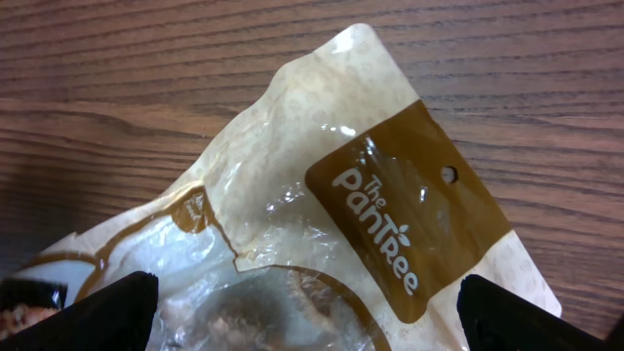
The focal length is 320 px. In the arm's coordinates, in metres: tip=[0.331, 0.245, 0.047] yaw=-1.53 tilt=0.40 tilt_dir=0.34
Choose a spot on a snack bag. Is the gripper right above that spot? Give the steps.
Snack bag: at (310, 242)
Where the gripper would land: (322, 245)
Error right in the picture: about -0.006 m
Error up in the picture: about 0.001 m
Picture right, in the arm's axes = (cos(yaw), sin(yaw)) = (cos(-1.53), sin(-1.53)) = (0.041, -0.999)
Picture up, in the arm's axes = (-sin(yaw), cos(yaw)) = (0.999, 0.041)
Move = error right * picture right + error up * picture up = -0.006 * (0.041, -0.999) + 0.001 * (0.999, 0.041) = (0.001, 0.006) m
Goal = tip + move = (0.331, 0.245) + (0.001, 0.006) = (0.332, 0.251) m
Length of the move = sqrt(0.001^2 + 0.006^2) = 0.006 m
Lined up (within 0.02 m)? 0.006 < 0.02, so yes
